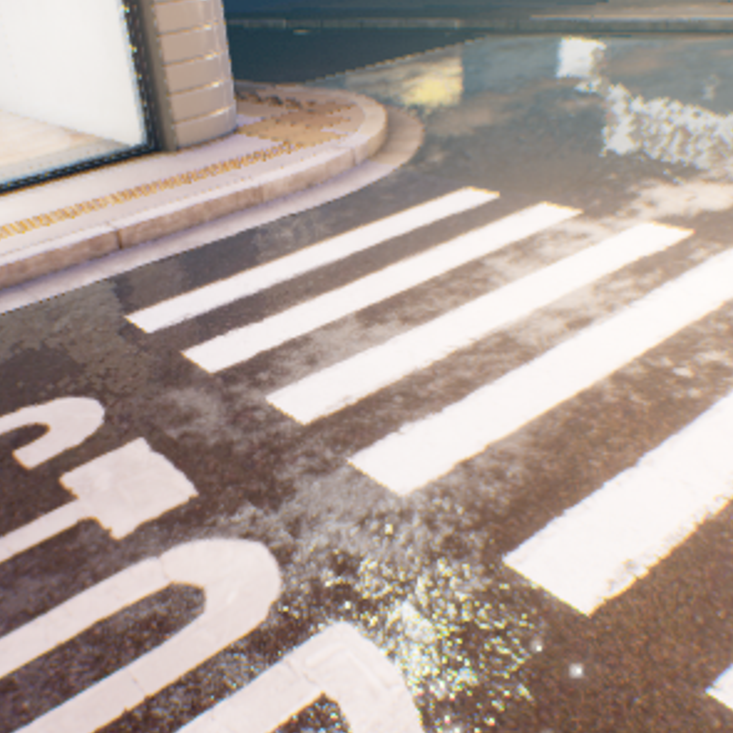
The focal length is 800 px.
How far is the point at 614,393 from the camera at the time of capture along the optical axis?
383 cm

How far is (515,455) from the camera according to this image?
3.45 metres

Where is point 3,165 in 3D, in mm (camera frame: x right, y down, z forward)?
(-3987, -2212, 8140)

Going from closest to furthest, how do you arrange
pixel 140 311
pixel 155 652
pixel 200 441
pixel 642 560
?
pixel 155 652
pixel 642 560
pixel 200 441
pixel 140 311

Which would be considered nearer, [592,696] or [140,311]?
[592,696]

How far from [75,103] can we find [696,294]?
24.3 feet

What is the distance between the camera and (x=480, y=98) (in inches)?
387

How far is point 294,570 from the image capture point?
9.51 feet

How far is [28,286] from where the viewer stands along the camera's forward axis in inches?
214

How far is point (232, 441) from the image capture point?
143 inches

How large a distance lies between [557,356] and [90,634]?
8.52ft

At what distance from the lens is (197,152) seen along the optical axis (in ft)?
25.5

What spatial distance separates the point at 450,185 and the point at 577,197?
1069mm

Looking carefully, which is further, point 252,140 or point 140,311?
point 252,140

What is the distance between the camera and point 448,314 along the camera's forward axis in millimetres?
4658

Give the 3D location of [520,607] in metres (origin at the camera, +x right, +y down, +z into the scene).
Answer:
(0.48, 0.78, 2.72)

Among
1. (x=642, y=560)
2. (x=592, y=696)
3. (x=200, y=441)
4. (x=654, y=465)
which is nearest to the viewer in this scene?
(x=592, y=696)

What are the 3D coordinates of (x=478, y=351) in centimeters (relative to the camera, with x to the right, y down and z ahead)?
(55, -9, 425)

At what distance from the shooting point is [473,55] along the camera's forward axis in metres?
12.7

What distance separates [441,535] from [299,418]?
1.02 metres

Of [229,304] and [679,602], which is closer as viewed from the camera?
[679,602]

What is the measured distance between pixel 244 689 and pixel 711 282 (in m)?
3.61

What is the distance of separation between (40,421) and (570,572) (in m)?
2.58
